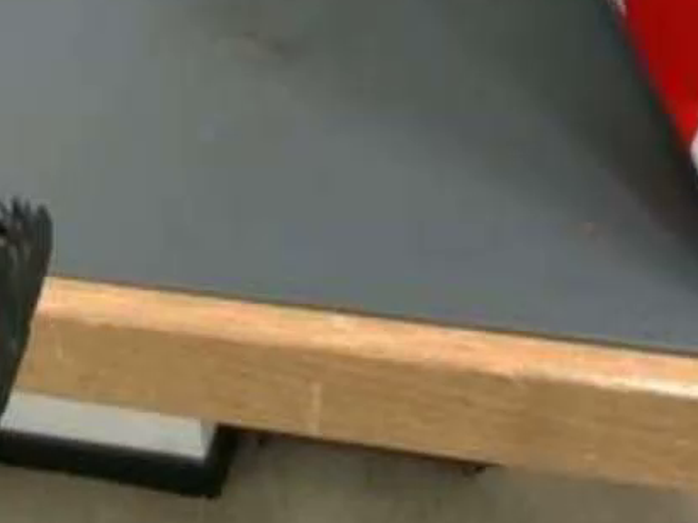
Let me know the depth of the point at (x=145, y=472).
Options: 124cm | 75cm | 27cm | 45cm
124cm
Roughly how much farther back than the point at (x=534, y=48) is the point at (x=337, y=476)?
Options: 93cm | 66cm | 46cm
93cm
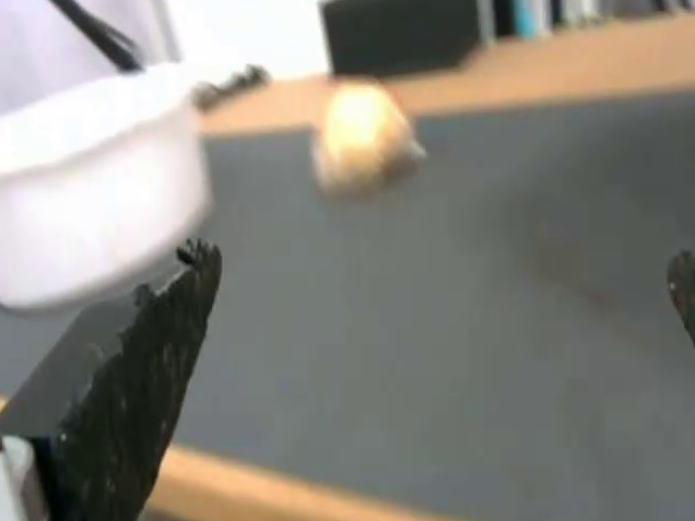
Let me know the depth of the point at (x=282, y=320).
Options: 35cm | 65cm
35cm
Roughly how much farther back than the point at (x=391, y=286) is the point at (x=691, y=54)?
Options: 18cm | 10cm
18cm
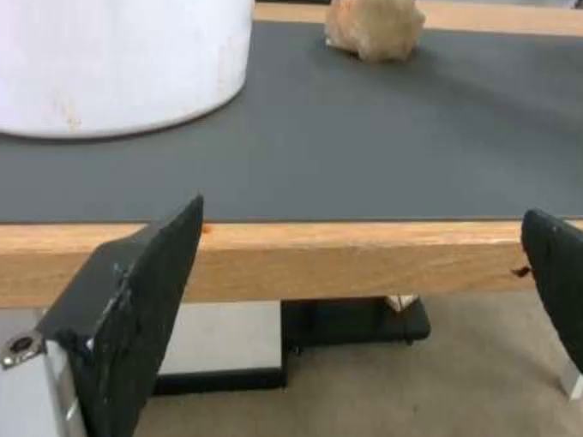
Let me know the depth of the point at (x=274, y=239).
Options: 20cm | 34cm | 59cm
20cm
